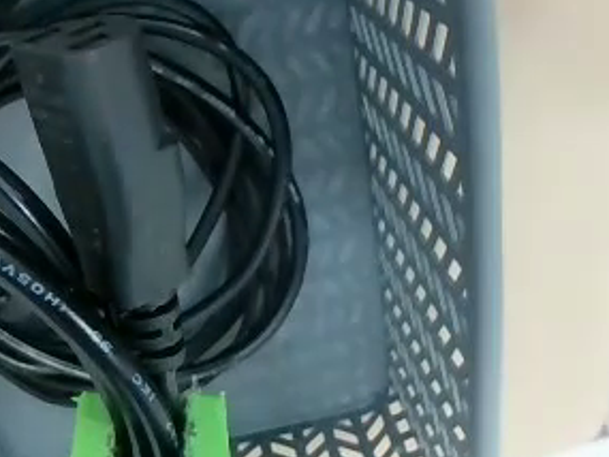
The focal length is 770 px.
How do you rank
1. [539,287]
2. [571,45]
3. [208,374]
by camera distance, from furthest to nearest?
[539,287] → [208,374] → [571,45]

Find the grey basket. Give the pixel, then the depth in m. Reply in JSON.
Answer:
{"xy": [443, 137], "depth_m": 0.208}

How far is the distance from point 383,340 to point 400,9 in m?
0.190

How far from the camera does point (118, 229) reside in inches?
4.46

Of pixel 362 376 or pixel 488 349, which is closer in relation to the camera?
pixel 488 349

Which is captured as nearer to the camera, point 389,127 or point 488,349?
point 488,349

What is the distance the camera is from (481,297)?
21.1 cm

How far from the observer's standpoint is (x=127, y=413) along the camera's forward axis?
0.419 feet

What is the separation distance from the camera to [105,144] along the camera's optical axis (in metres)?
0.106

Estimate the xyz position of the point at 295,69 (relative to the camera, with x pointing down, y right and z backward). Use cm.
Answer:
(-6.1, -0.3, -29.4)

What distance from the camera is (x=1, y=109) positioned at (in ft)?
0.878

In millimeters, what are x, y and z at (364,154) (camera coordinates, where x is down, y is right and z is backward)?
(-30, 25, -319)

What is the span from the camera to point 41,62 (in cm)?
10.3

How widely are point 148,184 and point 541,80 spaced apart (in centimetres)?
24.6

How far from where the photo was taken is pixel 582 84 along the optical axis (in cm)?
32.2

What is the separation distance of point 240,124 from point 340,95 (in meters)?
0.046

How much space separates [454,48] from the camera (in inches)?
7.18

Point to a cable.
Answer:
(135, 338)
